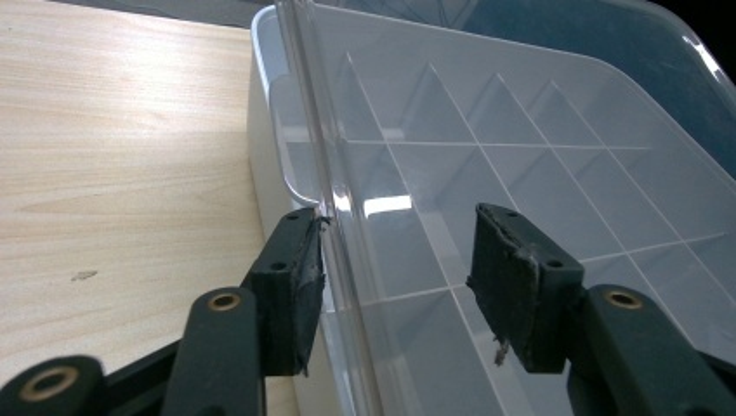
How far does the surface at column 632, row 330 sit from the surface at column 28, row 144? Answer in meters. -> 0.248 m
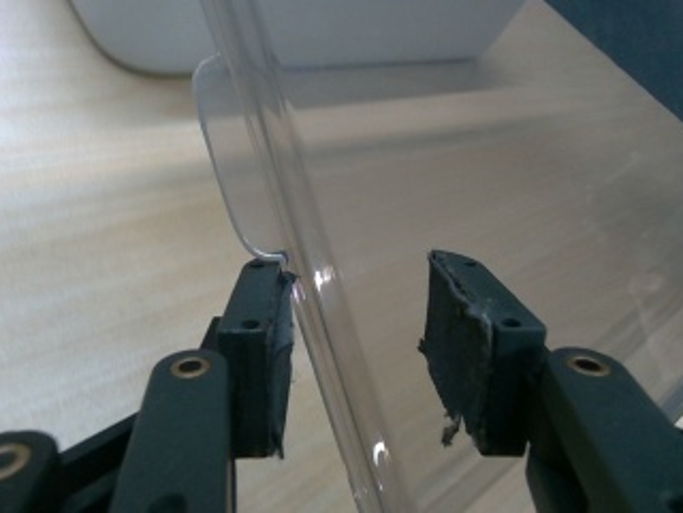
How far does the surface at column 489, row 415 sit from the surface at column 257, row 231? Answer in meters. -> 0.064 m
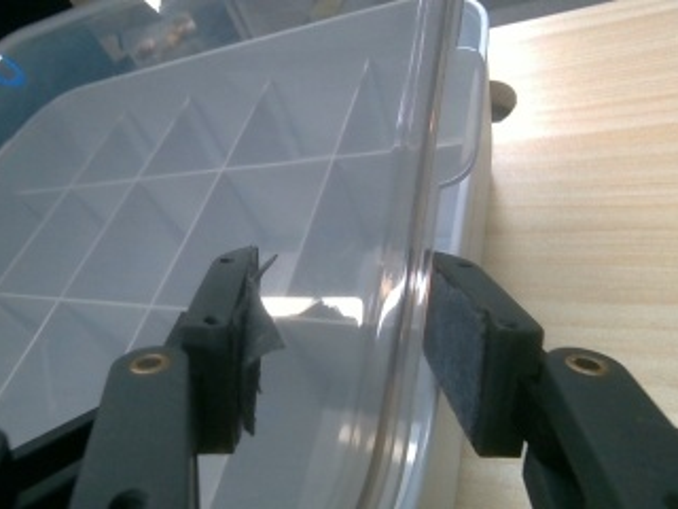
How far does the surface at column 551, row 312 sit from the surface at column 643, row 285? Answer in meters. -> 0.036 m
